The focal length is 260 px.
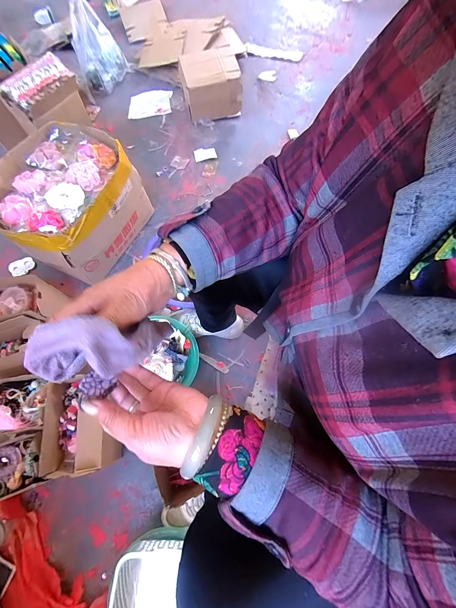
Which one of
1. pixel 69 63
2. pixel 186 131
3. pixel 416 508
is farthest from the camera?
pixel 69 63

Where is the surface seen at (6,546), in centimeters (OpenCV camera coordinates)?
(-54.6, 59.4, 57.3)

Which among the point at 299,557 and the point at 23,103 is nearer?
the point at 299,557

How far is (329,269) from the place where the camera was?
0.825 ft

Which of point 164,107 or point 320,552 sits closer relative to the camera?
point 320,552

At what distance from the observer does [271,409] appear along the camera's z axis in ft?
1.566

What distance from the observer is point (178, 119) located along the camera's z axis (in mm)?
1206

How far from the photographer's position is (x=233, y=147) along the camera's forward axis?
3.693ft

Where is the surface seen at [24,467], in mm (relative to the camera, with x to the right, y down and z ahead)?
(-443, 354, 514)

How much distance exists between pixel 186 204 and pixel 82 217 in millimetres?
447

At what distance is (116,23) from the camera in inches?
59.85

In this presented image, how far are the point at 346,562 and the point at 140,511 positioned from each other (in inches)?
24.00

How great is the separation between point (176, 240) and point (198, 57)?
132.3 cm

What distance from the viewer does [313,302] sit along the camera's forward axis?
254 mm

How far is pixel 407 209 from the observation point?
0.156 m

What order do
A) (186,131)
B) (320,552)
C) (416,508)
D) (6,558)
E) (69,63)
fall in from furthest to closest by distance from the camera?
(69,63), (186,131), (6,558), (320,552), (416,508)

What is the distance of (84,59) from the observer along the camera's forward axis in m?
1.208

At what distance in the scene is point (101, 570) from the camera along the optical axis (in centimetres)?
57.5

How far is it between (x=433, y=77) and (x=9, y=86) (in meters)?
1.280

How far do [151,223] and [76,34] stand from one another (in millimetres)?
1030

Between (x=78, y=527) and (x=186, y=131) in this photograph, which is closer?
(x=78, y=527)

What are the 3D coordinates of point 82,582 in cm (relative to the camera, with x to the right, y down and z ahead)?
(-34.7, 66.0, 56.4)

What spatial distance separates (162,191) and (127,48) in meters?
1.021
